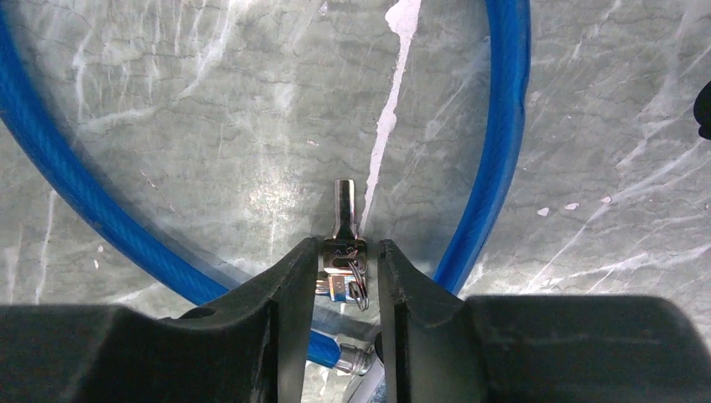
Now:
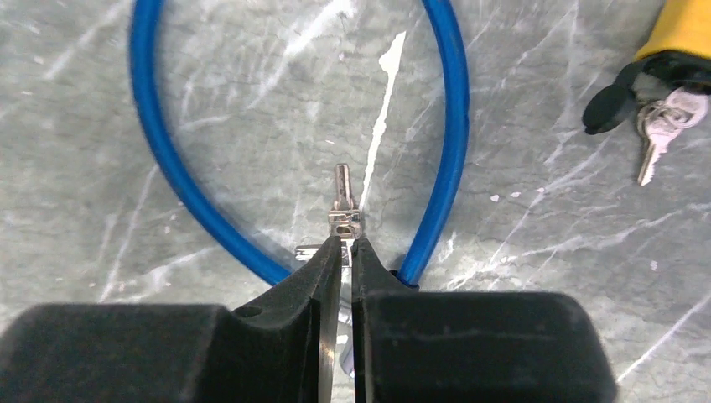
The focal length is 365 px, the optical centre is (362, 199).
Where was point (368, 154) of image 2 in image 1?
[370, 158]
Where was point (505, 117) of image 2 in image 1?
[572, 102]
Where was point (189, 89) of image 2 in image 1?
[81, 67]
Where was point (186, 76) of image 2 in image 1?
[70, 46]
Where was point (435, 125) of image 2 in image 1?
[469, 116]
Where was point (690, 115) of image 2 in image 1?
out of view
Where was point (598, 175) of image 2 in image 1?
[686, 179]
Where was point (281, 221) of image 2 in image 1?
[253, 248]
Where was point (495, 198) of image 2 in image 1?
[544, 212]
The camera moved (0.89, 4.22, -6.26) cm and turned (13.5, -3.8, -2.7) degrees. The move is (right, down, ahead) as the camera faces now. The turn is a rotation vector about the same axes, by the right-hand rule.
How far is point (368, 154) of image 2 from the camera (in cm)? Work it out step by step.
Match in image 1: (370, 158)
Lens distortion: small
Corrected for the turn = (370, 158) rotated by (-13.5, 3.8, 2.7) degrees = (394, 245)
Disparity in y = 245 − 154 = 91 px
Pixels from centre = 245 − 199 = 46 px
Depth = (focal length × move down − pixels from centre × move ahead) ÷ disparity = (365 × 4.22 − 46 × (-6.26)) ÷ 91 = (1540.3 − (-287.96)) ÷ 91 = 1828.26 ÷ 91 = 20.1 cm
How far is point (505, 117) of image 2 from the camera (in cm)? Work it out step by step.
Match in image 1: (572, 102)
Lens distortion: small
Corrected for the turn = (572, 102) rotated by (-13.5, 3.8, 2.7) degrees = (601, 199)
Disparity in x = 601 − 505 = 96 px
Pixels from centre = 601 − 362 = 239 px
Depth = (focal length × move right − pixels from centre × move ahead) ÷ disparity = (365 × 0.89 − 239 × (-6.26)) ÷ 96 = (324.85 − (-1496.14)) ÷ 96 = 1820.99 ÷ 96 = 19.0 cm
